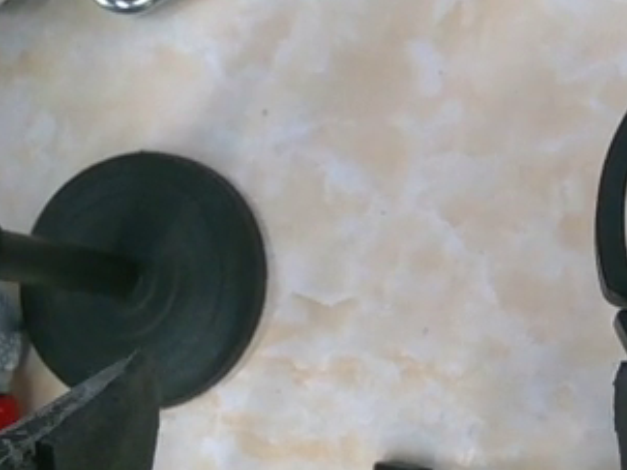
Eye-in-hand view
Point (x=143, y=458) is how far from the camera in millimetres? Answer: Maybe 144 millimetres.
distance from camera to point (x=501, y=444) in millimetres? Answer: It's about 338 millimetres away.
Range to point (x=247, y=346) in millimetres? Answer: Maybe 376 millimetres.
the camera and point (x=327, y=160) more than 300 millimetres apart? Answer: yep
How far back from the lens is point (x=228, y=442) in millimetres? Answer: 375 millimetres from the camera.
Depth to point (x=13, y=398), please. I need it in millimetres. Answer: Roughly 388 millimetres.
I want to know how far point (x=236, y=87) is from the camera. I need it in millimetres. Answer: The depth is 396 millimetres.
Based on this photo, what's the distance between point (x=236, y=87) and point (x=13, y=398) in millimetres? Answer: It comes to 161 millimetres.
